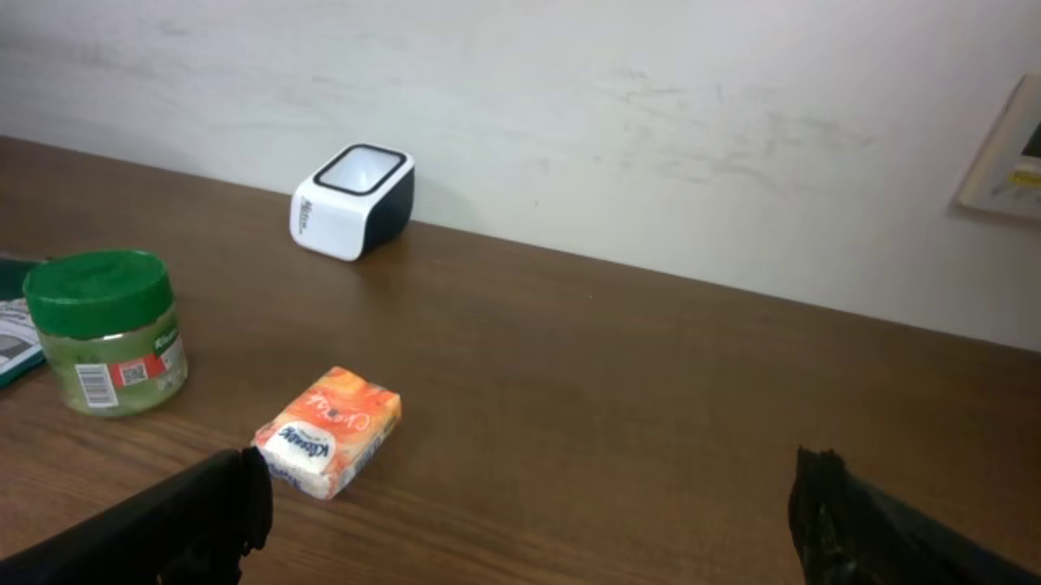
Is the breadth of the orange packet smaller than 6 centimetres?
Nope.

